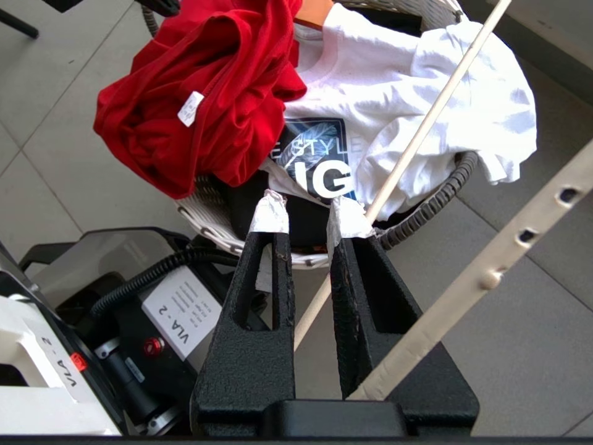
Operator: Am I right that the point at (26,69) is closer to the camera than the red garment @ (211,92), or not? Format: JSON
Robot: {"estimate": false}
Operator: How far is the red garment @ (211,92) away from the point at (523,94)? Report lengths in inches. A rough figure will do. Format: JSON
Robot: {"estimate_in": 10}
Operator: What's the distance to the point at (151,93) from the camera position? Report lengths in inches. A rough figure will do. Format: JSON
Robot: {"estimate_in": 16}
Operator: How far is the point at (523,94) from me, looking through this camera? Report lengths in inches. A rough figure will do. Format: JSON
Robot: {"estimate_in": 14}
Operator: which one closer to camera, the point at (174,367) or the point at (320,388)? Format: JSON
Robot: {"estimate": "point at (174,367)"}
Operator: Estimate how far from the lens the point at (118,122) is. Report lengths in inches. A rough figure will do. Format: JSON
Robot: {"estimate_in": 17}
